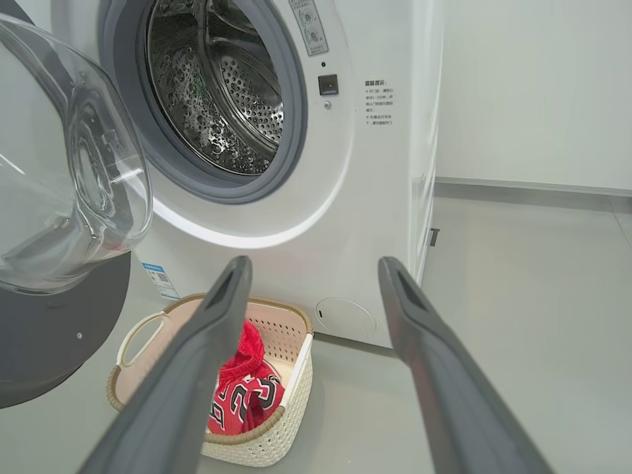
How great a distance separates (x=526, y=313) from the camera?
0.59 m

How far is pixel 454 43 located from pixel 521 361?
64.4cm

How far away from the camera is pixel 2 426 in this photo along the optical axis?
52.2cm

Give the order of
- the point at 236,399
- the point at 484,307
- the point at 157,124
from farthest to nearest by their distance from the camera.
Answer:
the point at 484,307, the point at 157,124, the point at 236,399

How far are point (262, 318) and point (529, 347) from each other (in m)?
0.44

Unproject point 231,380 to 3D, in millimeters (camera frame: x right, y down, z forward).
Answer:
(-125, 211, 471)

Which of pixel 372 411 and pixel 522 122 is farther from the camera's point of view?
pixel 522 122

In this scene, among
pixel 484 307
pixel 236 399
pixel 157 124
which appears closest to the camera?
pixel 236 399

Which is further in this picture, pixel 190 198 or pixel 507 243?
pixel 507 243

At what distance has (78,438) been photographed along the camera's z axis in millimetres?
493

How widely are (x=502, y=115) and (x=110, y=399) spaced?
91.6 centimetres

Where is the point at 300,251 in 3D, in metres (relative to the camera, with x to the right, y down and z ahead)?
(-0.023, 0.022, 0.468)

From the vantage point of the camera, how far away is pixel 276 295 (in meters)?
0.55

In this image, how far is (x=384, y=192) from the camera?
0.37m

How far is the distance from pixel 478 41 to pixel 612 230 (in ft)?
1.71

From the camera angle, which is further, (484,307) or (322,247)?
(484,307)

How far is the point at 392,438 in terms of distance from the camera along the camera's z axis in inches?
17.71

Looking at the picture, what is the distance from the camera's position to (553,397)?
469 millimetres

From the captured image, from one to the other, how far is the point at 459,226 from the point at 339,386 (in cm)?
52.2

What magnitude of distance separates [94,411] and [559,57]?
3.605ft

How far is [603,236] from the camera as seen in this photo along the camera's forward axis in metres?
0.74

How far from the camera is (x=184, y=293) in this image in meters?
0.66

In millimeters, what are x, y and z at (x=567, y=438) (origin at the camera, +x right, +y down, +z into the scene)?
(326, 262, 422)
